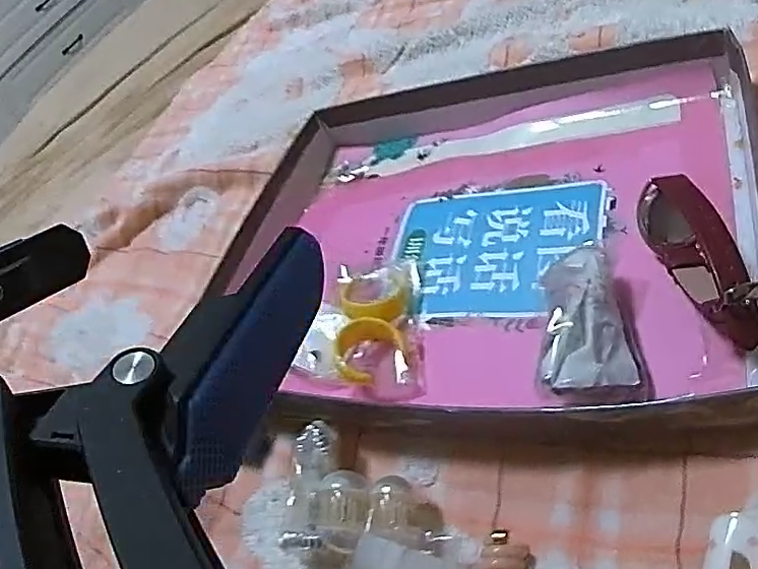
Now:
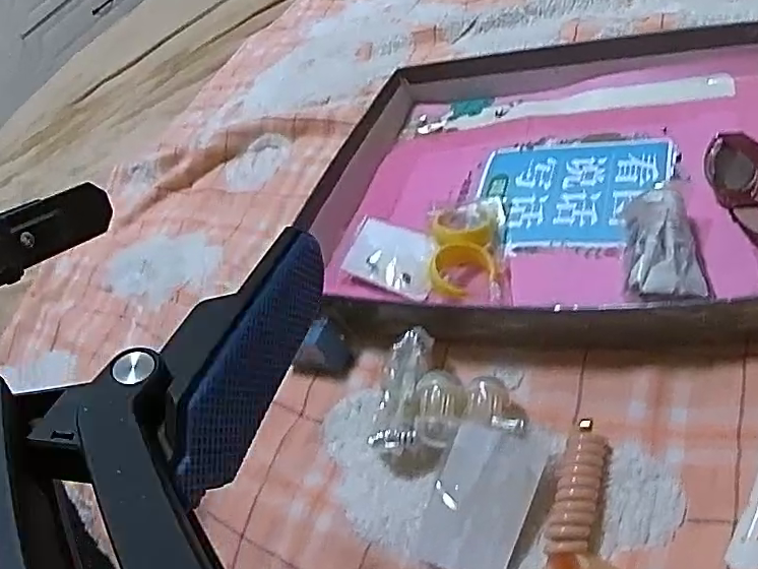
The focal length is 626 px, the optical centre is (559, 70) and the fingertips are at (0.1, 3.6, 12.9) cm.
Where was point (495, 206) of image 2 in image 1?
[408, 270]
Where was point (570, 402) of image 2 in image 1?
[489, 503]
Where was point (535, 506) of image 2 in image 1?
out of view
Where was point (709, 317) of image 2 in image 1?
[632, 421]
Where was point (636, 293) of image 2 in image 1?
[548, 387]
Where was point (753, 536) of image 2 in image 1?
out of view
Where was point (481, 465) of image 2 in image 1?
out of view
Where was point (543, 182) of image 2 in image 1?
[461, 239]
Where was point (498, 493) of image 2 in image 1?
out of view
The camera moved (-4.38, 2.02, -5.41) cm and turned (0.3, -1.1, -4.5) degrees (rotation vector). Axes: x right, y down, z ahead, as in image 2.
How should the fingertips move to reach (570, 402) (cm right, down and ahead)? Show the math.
Same point in image 1: (489, 503)
Lens distortion: too large to triangulate
Depth: about 26.3 cm
Right of the camera: about 0.5 cm
Down from the camera: about 15.6 cm
Offset = (right, down, depth) - fingertips = (0.5, 15.6, 26.3) - (0.1, 3.6, 12.9) = (0.4, 12.0, 13.4) cm
Between the fingers? no
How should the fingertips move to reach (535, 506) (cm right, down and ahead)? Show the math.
Same point in image 1: out of view, so can't triangulate
Depth: about 22.2 cm
Right of the camera: about -1.0 cm
Down from the camera: about 18.8 cm
Offset = (right, down, depth) - fingertips = (-1.0, 18.8, 22.2) - (0.1, 3.6, 12.9) = (-1.1, 15.2, 9.3) cm
Between the fingers? no
